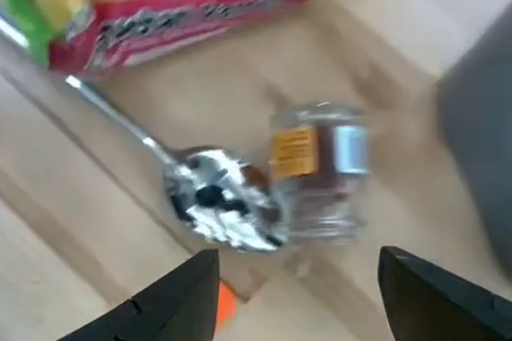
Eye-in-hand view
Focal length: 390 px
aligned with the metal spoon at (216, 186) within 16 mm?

no

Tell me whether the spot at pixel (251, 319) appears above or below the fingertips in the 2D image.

below

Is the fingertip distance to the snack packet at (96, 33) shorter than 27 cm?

yes

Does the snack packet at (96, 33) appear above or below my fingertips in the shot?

above

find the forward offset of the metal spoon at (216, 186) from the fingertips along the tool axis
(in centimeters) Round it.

7 cm

